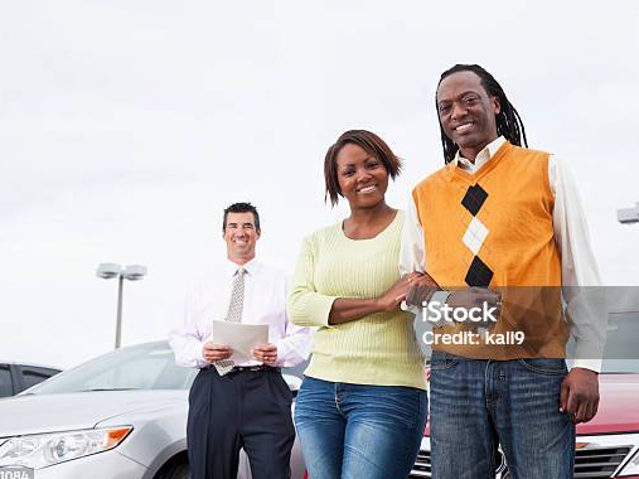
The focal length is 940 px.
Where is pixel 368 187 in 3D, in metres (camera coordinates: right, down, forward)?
(0.18, -0.19, 3.40)

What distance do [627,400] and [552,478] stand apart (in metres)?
1.33

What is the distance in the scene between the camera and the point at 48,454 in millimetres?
4607

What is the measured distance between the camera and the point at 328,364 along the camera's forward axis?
326cm

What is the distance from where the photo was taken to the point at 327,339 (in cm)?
332

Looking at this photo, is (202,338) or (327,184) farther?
(202,338)

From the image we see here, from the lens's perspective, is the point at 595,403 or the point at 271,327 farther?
the point at 271,327

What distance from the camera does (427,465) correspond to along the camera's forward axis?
3.69 m

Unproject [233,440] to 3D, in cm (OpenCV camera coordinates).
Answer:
(-40, 93, 438)

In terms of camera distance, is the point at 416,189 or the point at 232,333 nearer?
the point at 416,189

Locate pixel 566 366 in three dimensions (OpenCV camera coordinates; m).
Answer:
(0.67, 0.34, 2.54)

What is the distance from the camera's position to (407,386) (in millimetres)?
3176

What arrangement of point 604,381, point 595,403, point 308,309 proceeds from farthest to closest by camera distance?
point 604,381, point 308,309, point 595,403

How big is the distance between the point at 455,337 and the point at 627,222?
19.3m

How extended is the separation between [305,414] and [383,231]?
704 mm

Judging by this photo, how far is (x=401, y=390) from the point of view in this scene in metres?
3.16

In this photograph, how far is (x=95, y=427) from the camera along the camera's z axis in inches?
186

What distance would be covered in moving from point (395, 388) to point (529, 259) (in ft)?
2.91

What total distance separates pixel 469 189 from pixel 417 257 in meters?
0.31

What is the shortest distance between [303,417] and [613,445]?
3.65 feet

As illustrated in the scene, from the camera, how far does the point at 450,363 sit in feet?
8.29

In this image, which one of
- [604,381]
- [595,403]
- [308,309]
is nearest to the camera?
[595,403]

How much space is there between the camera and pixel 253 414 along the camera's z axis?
14.4 ft
